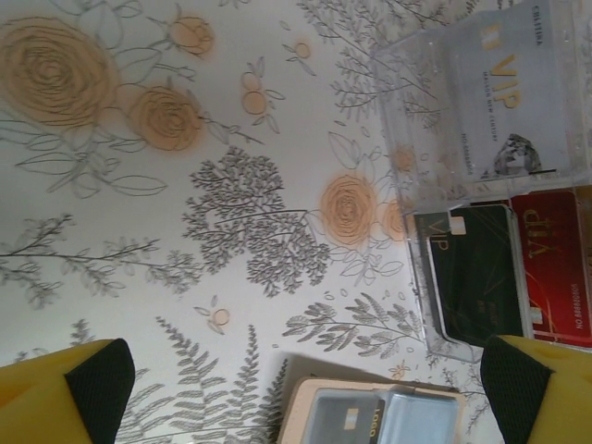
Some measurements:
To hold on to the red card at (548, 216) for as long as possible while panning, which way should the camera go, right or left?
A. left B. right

B

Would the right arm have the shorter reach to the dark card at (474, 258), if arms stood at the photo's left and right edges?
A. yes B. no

A

